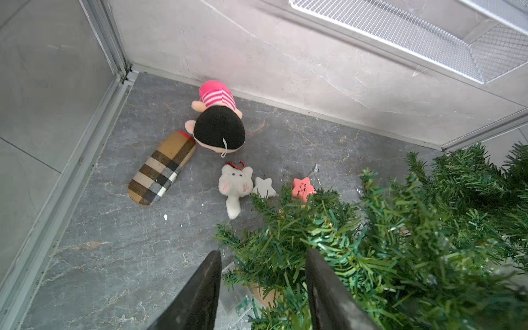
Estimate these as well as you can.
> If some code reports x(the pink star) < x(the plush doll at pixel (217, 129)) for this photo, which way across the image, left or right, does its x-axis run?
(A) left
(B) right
(A)
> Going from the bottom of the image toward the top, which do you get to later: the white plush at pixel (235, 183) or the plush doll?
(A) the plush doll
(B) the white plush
(A)
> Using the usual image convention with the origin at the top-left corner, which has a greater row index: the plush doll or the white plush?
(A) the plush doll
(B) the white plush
(B)
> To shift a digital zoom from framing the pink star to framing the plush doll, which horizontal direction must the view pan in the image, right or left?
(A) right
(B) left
(B)
